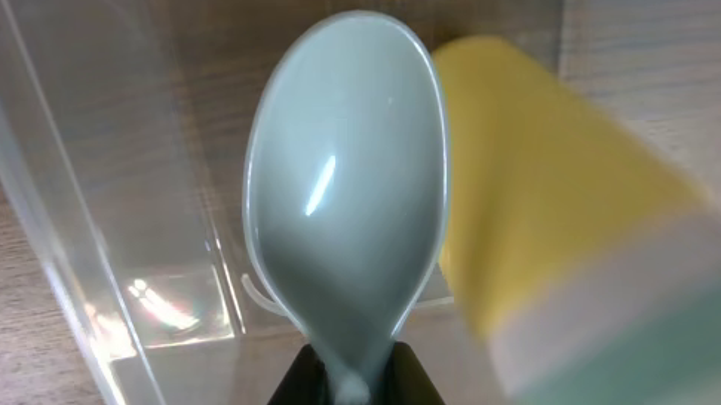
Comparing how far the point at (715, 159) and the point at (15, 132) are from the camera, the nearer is the point at (15, 132).
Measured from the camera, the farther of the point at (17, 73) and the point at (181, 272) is the point at (181, 272).
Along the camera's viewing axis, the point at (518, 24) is 0.194 m out.
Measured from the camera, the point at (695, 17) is 0.203 m away.
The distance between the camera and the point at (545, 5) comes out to 0.192 m.
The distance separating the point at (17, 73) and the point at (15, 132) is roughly 0.024 m.
